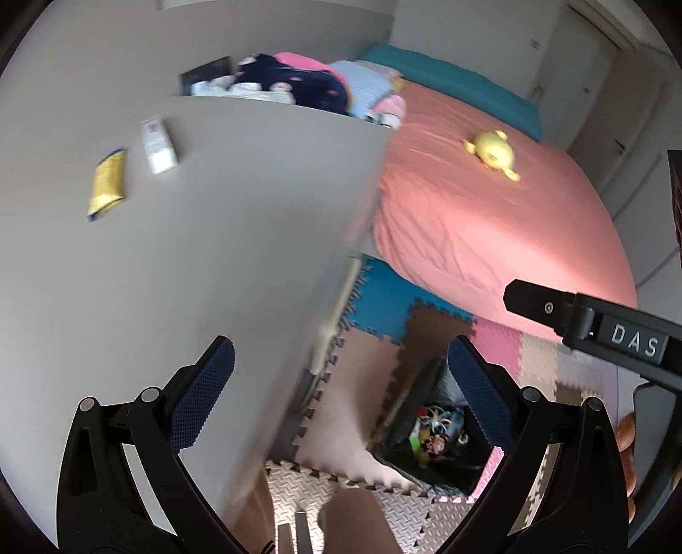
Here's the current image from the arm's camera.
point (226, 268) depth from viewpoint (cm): 19
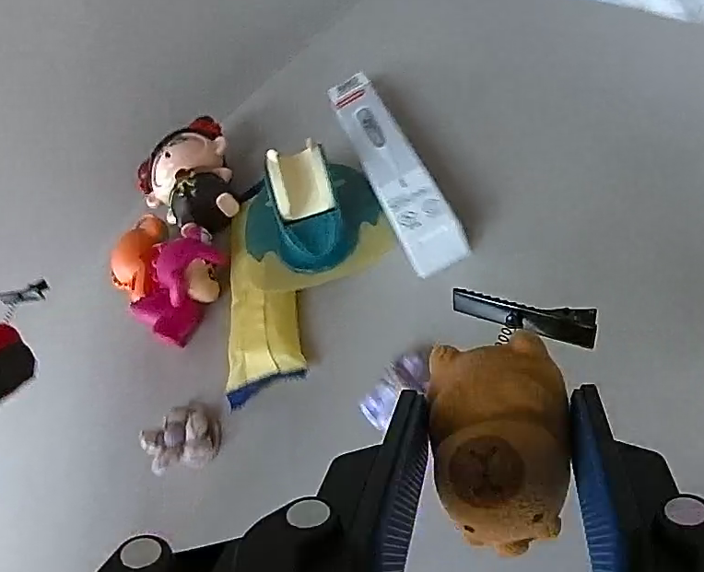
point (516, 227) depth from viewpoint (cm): 27
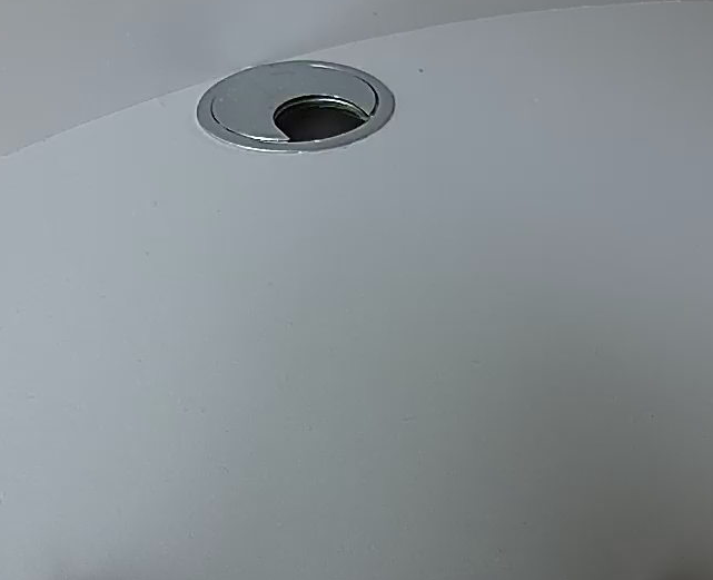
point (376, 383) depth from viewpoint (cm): 14
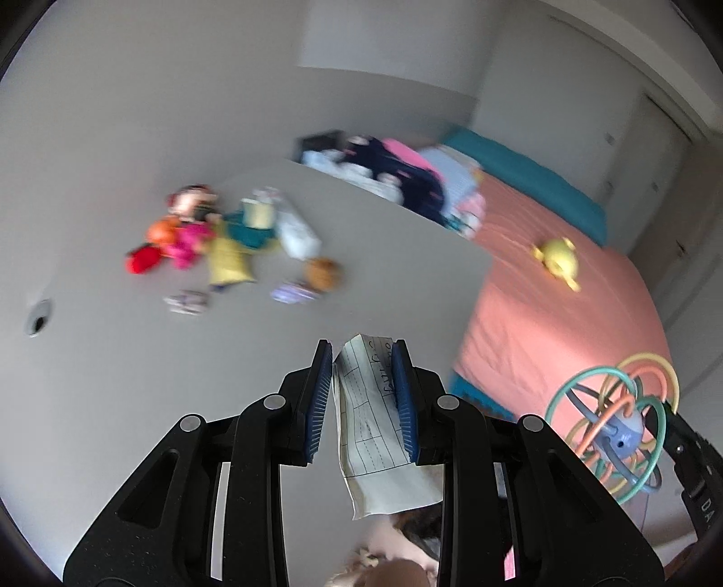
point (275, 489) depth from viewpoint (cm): 5
